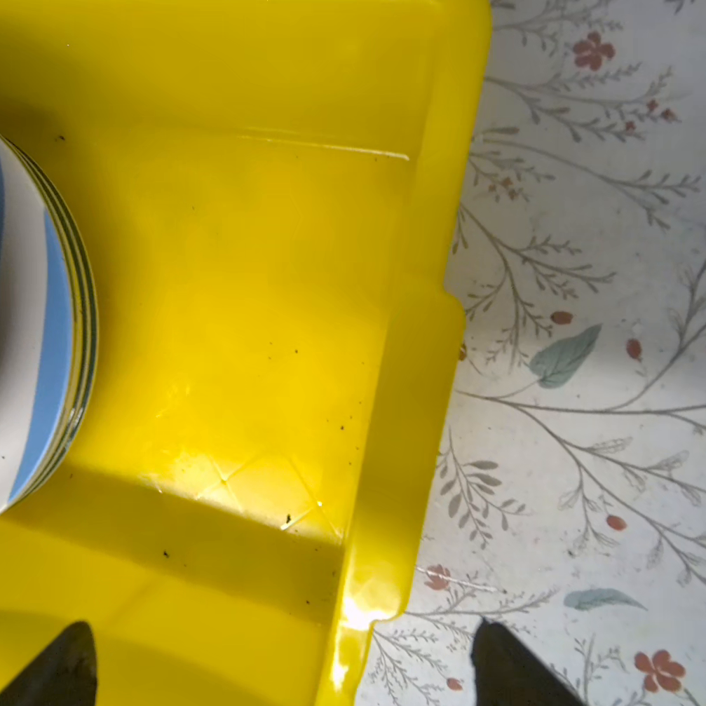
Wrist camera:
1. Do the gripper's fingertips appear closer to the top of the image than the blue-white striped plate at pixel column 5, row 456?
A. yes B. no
B
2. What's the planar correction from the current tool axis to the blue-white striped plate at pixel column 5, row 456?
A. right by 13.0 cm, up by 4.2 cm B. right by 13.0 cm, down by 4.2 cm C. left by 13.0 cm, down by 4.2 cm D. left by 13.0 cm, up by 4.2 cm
C
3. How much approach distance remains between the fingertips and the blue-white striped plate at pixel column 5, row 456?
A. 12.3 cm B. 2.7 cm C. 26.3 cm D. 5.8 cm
A
